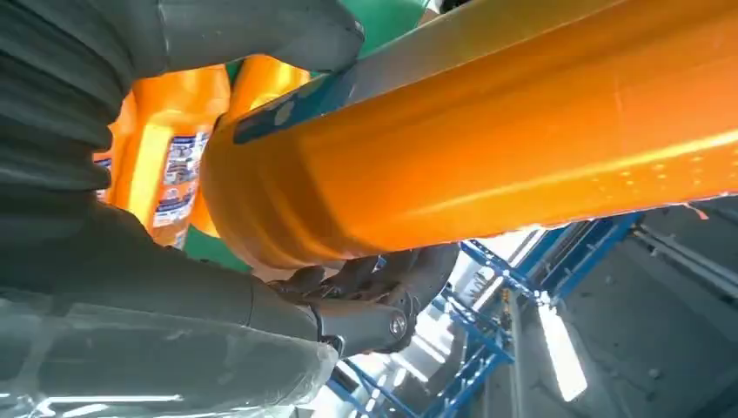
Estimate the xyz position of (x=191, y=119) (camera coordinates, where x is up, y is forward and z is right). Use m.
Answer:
(0.076, 0.306, -0.145)

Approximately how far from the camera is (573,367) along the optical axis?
302.0cm

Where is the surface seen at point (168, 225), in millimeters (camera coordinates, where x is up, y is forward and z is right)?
(-13, 365, -196)

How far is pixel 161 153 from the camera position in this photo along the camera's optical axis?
12.19 inches

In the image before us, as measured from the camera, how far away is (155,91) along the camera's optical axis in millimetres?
284

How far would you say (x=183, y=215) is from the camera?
1.229ft

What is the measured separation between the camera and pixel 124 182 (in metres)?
0.317

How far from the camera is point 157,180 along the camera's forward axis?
324mm

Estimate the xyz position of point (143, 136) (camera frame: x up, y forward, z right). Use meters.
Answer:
(0.060, 0.295, -0.179)

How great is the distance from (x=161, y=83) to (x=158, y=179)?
85 mm

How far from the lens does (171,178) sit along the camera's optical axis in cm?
33.2

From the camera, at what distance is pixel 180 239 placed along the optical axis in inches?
15.67

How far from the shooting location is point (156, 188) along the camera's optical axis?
0.328m
